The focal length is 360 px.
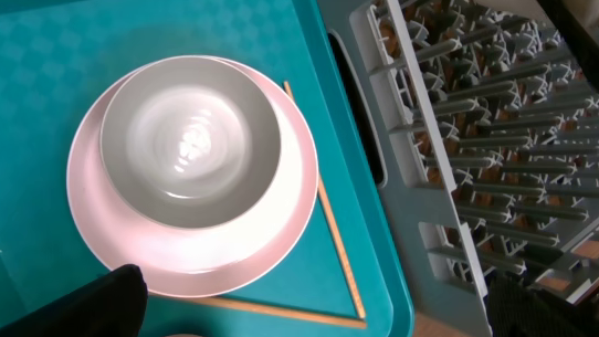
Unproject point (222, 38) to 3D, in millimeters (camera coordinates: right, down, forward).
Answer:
(-65, -111, 304)

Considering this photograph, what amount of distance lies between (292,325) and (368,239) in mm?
109

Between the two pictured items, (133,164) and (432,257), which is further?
(432,257)

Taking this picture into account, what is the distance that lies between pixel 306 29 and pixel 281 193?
152 mm

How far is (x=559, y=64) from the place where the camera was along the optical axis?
420 millimetres

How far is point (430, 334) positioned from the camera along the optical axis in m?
0.397

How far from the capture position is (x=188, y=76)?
276 mm

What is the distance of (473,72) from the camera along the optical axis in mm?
380

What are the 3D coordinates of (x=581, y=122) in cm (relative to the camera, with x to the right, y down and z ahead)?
(37.0, -6.1, 44.5)

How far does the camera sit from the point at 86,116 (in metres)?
0.248

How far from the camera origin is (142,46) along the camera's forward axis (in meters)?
0.283

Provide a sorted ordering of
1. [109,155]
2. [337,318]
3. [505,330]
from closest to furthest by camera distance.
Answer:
[505,330] → [109,155] → [337,318]

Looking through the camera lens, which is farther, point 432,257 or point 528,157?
point 528,157

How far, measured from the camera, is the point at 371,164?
34.2cm

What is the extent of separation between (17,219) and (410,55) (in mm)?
300

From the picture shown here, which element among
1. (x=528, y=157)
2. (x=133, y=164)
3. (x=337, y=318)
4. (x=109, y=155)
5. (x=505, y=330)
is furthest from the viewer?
(x=528, y=157)

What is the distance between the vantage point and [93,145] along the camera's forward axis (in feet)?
0.843

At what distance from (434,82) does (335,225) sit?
0.173 meters

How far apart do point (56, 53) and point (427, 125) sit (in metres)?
0.275

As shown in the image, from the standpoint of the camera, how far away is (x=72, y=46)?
0.267 m

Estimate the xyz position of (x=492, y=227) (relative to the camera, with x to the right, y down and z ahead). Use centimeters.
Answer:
(21.7, 6.6, 39.3)

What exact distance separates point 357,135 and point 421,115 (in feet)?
0.270

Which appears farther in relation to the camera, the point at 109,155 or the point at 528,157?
the point at 528,157
